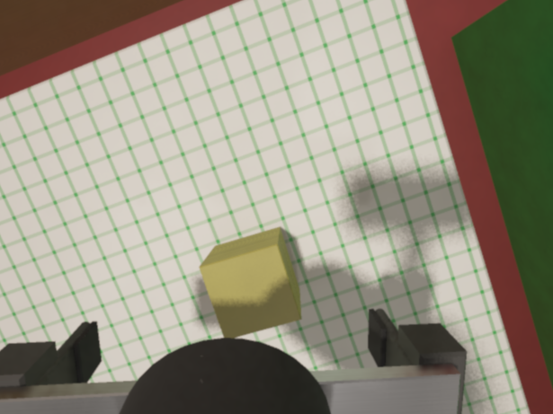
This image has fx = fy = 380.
From the camera's point of view, is the block at pixel x=252, y=284 more than 0.16 metres away?
Yes

I'd like to know the distance between the block at pixel x=252, y=284 and the spot at x=319, y=91. I need it in meters. Just the number.
0.123

How far back from the lens is the spot at x=253, y=42? I need it in meters. Just the number.
0.231

From where this photo was taken, how far away is the spot at x=527, y=28? I need it in meters. Just the number.
0.616

Estimate the camera's range to the spot at x=104, y=74. I need it in meters. Just the number.
0.237

